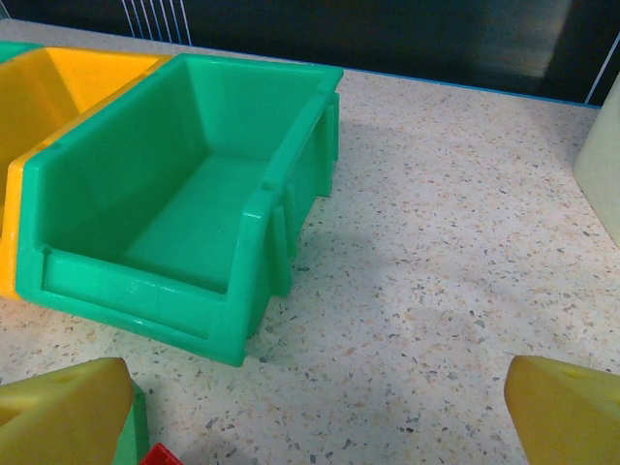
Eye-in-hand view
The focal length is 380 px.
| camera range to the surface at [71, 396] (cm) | 7.3 |
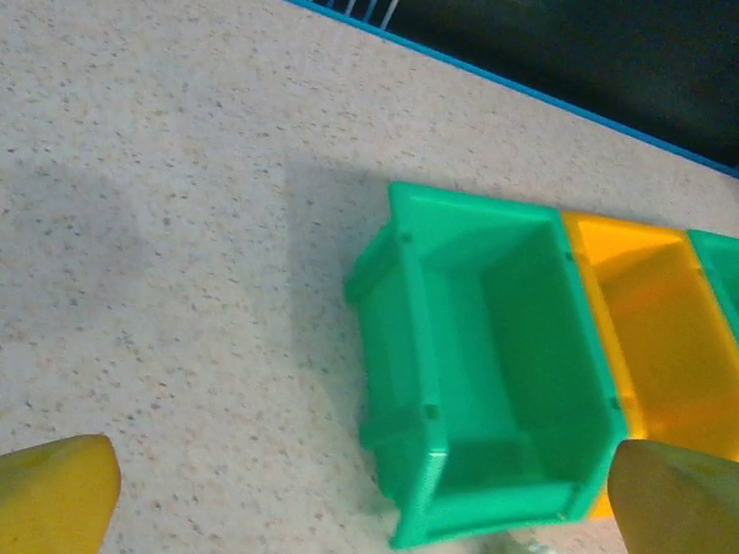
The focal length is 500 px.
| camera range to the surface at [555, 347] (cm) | 29.4 |
